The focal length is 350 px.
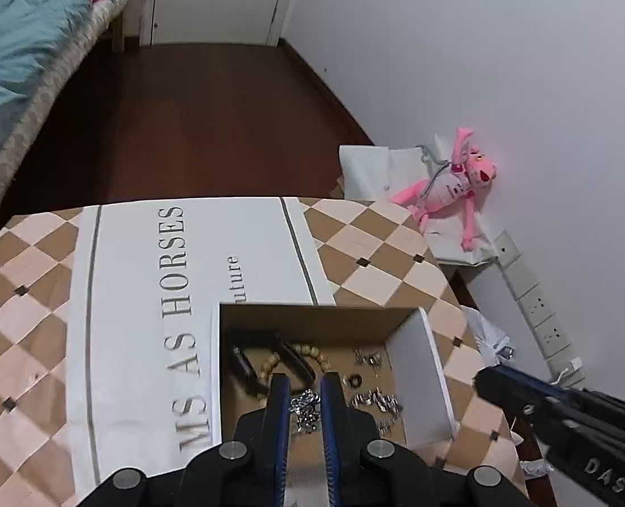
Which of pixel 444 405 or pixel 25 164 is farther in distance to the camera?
pixel 25 164

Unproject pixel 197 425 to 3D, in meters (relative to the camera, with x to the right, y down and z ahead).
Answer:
(-0.094, 0.138, 0.246)

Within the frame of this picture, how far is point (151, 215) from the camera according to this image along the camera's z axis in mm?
368

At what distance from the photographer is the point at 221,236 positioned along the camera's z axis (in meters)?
0.376

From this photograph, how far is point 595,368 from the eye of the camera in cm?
57.5

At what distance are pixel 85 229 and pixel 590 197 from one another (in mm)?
923

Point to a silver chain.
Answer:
(307, 412)

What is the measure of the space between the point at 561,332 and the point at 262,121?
1334mm

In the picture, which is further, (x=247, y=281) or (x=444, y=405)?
(x=247, y=281)

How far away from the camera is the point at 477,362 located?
0.364 metres

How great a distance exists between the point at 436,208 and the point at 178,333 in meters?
0.811

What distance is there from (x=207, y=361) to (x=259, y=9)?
2.363 m

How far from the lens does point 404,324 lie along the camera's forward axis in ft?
1.026

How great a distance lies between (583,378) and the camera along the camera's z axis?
603mm

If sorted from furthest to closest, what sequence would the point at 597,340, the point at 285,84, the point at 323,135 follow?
the point at 285,84 > the point at 323,135 > the point at 597,340

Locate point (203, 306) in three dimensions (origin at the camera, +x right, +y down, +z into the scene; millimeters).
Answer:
(-104, 50, 316)

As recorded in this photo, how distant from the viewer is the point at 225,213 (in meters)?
0.399

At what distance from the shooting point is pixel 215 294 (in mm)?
328
